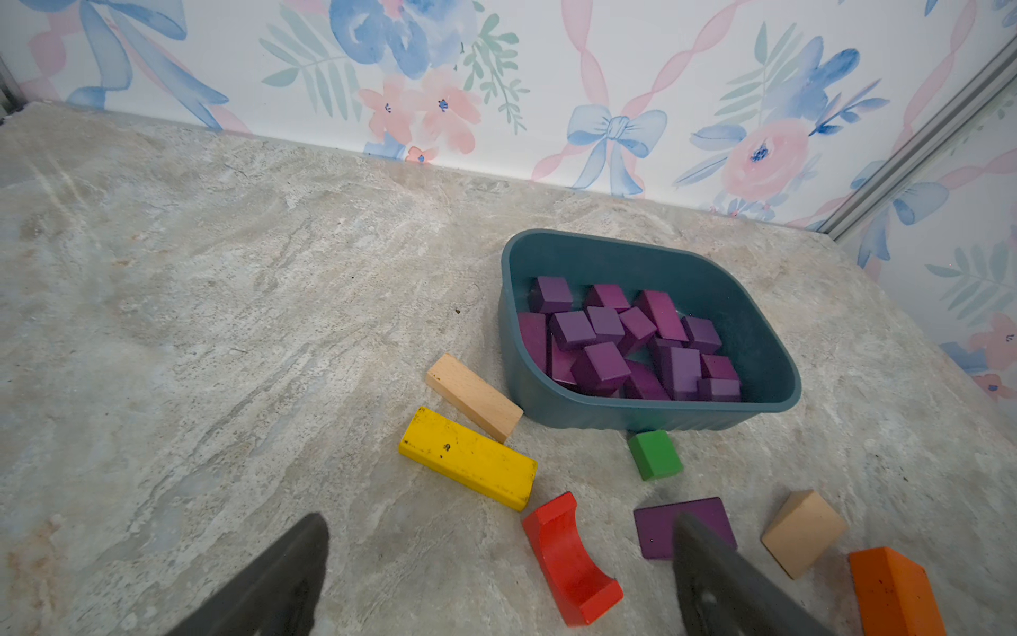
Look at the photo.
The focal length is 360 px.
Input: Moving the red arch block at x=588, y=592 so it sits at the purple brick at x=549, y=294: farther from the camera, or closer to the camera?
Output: Farther
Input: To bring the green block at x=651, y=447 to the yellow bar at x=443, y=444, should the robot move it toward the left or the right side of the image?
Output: Left
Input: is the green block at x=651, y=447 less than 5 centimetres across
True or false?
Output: True
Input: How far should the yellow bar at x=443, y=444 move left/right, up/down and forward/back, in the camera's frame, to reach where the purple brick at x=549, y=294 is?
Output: Right: 8.1 centimetres, then up: 9.8 centimetres, then forward: 8.5 centimetres
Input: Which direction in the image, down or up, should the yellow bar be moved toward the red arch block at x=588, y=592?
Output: Down
